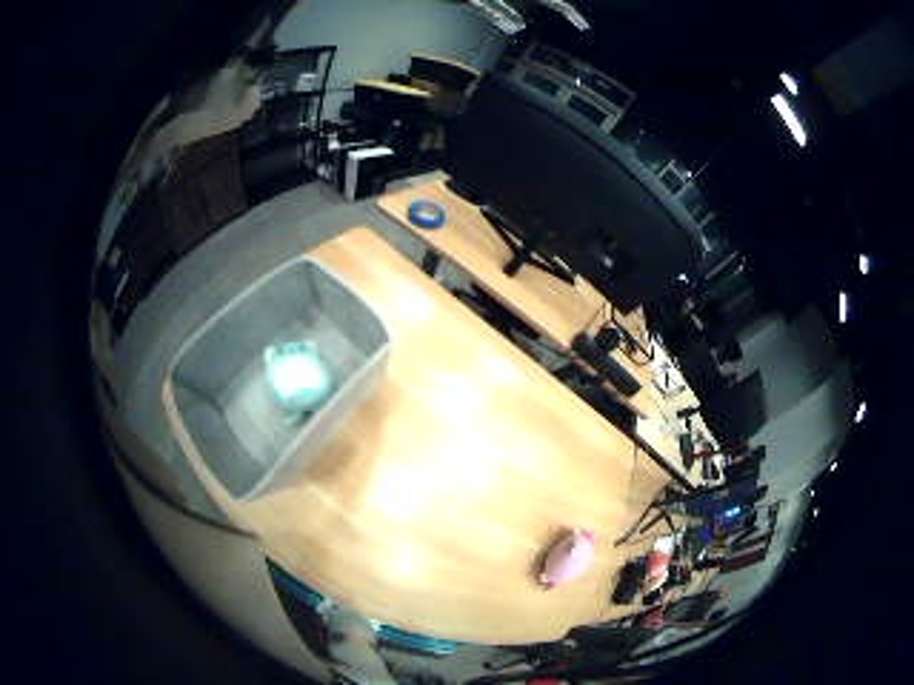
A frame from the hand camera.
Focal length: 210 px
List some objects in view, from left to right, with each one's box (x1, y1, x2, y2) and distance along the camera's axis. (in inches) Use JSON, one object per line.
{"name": "light teal object", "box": [263, 340, 334, 414], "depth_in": 10.7}
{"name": "blue tape roll", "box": [408, 200, 446, 228], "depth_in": 24.1}
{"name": "black computer monitor", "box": [446, 74, 700, 311], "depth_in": 19.8}
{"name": "black monitor stand", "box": [483, 206, 574, 285], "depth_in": 23.6}

